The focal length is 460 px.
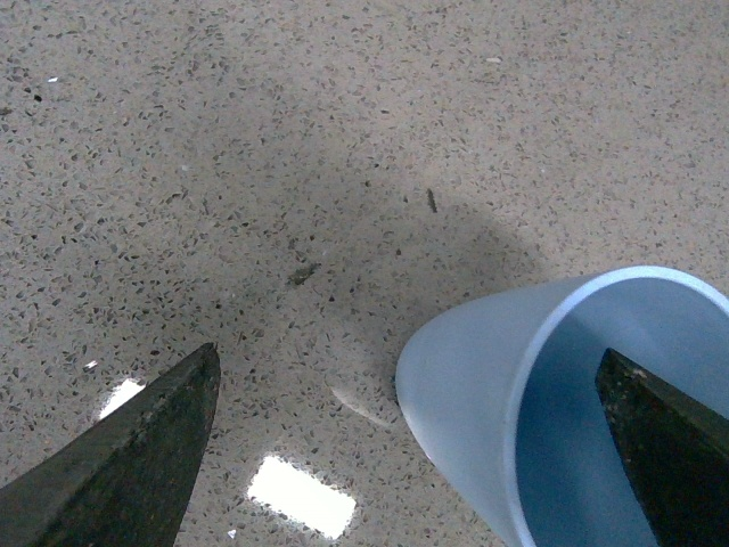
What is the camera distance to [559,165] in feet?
0.744

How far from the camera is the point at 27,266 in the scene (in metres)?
0.160

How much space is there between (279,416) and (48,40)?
0.549ft

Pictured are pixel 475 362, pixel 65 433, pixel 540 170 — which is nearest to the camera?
pixel 475 362

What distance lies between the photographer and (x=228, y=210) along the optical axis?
0.180 m

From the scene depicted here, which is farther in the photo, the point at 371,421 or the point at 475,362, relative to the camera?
the point at 371,421

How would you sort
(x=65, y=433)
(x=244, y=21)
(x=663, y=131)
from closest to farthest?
1. (x=65, y=433)
2. (x=244, y=21)
3. (x=663, y=131)

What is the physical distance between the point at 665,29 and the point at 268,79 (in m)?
0.232

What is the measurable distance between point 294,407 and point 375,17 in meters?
0.177

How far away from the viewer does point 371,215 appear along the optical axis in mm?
197

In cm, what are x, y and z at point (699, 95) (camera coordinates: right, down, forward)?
(19.4, -10.7, 26.0)

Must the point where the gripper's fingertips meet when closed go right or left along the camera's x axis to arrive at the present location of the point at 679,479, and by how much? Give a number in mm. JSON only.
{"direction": "right", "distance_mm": 45}

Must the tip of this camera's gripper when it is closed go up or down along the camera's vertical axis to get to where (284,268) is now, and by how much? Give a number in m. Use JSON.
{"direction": "up", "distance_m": 0.023}

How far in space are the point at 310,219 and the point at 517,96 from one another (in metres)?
0.124

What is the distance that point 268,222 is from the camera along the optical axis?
18.4 cm

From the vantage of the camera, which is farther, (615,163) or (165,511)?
(615,163)

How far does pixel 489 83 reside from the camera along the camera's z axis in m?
0.221

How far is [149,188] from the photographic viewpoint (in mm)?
173

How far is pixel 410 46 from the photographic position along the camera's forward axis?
21.1 centimetres

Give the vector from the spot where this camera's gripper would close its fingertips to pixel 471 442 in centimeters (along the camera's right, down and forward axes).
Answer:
(1.4, 1.8, 0.0)

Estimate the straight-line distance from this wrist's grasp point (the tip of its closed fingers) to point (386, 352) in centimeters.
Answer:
9.0

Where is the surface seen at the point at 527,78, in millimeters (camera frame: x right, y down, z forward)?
(83, -102, 228)

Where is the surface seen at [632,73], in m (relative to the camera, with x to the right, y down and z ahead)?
(0.148, -0.114, 0.248)

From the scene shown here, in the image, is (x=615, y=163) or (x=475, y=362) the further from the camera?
(x=615, y=163)

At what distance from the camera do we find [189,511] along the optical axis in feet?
0.541

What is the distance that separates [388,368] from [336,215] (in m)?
0.068

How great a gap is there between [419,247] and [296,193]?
5.8cm
